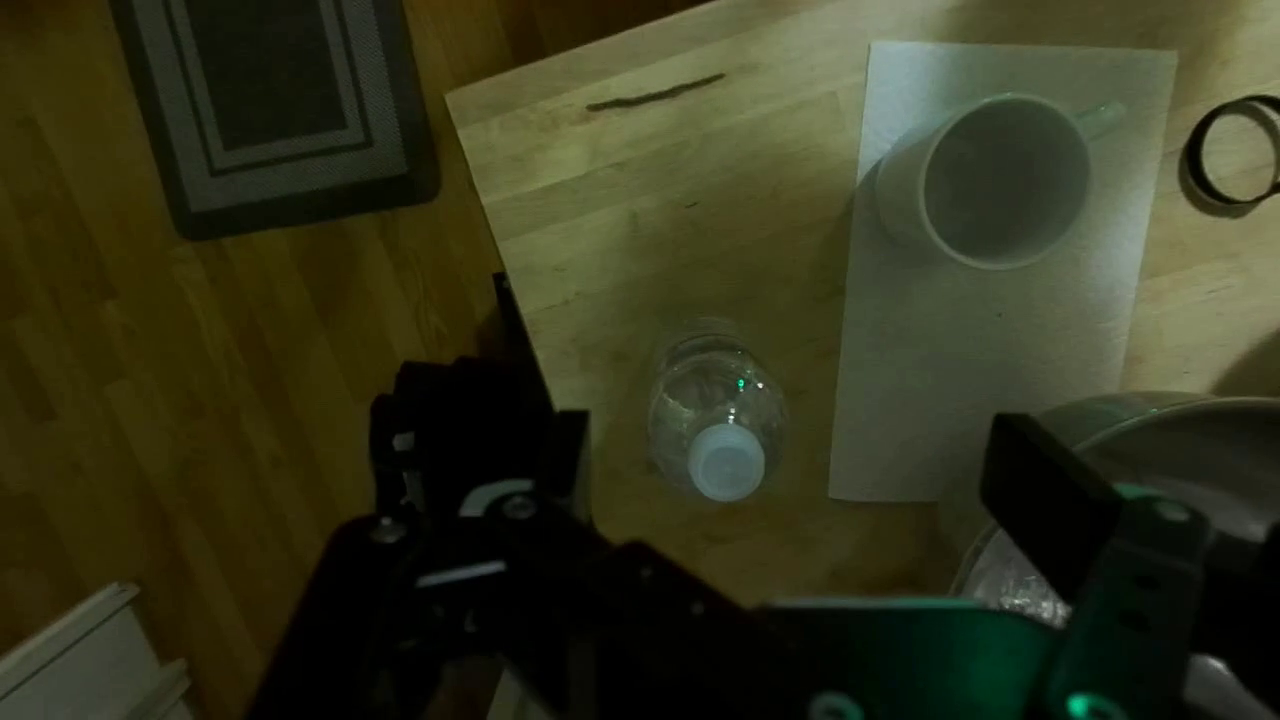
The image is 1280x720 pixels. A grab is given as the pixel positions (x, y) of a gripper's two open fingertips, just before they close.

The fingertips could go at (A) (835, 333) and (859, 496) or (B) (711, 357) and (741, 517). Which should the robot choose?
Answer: B

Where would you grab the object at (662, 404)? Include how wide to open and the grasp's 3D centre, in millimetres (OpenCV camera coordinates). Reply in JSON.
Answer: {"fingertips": [[690, 352], [743, 523]], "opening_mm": 76, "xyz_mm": [29, 32, 296]}

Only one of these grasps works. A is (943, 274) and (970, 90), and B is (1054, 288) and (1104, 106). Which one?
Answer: A

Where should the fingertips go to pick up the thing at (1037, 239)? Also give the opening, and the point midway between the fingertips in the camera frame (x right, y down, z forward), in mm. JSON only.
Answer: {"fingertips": [[936, 266], [939, 105]], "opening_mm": 90, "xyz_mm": [167, -100, 420]}

